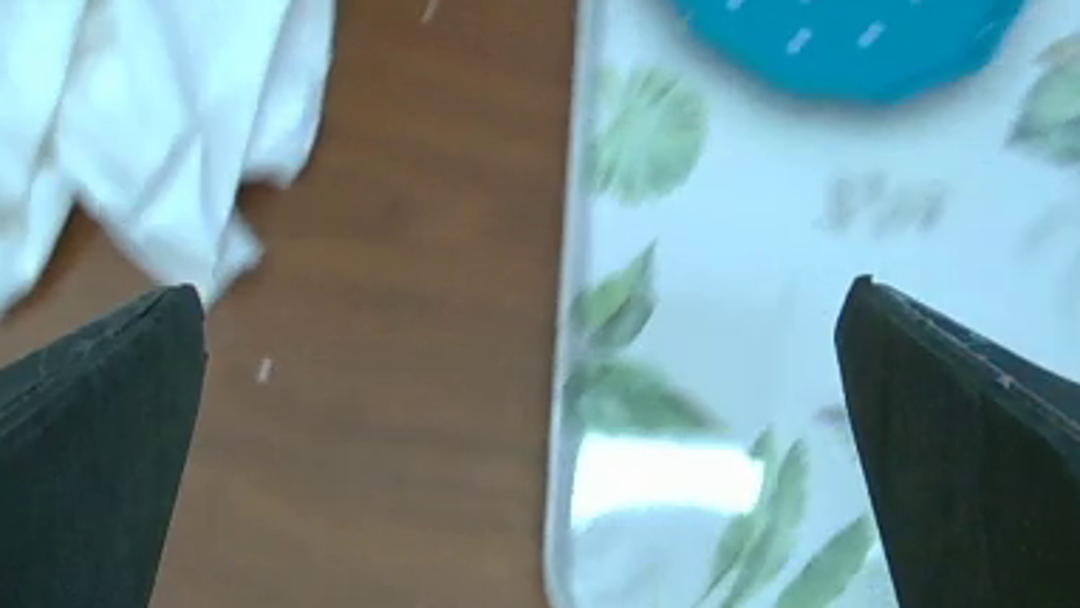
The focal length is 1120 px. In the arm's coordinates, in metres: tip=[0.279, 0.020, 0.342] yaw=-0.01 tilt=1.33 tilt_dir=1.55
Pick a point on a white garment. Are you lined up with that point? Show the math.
White garment: pixel (106, 41)
Where the gripper would land if it went straight down: (495, 578)
Gap right in the image ≈ -0.174 m
Gap up in the image ≈ 0.216 m
Image right, in the arm's axes = (cos(yaw), sin(yaw)) = (cos(-0.01), sin(-0.01)) = (1.000, -0.010)
Image up, in the arm's axes = (-sin(yaw), cos(yaw)) = (0.010, 1.000)
Move = gap right × image right + gap up × image up = -0.174 × (1.000, -0.010) + 0.216 × (0.010, 1.000) = (-0.172, 0.218) m
New position = tip + move = (0.279, 0.020) + (-0.172, 0.218) = (0.107, 0.238) m
Length of the move = √((-0.172)² + 0.218²) = 0.278 m
Lined up (within 0.02 m)? 0.278 ≥ 0.02, so no
